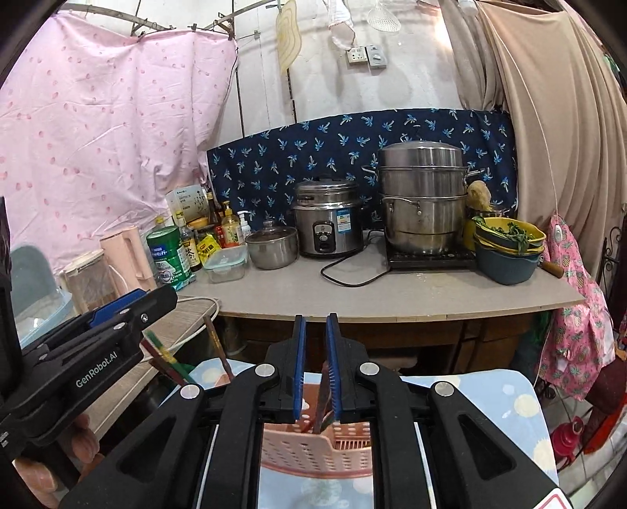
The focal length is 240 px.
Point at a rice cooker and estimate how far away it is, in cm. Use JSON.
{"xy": [327, 209], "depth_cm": 76.5}
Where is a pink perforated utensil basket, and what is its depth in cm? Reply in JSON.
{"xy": [338, 453], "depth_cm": 19.0}
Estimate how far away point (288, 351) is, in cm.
9.1
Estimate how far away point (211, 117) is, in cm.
96.4
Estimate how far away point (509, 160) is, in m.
0.681
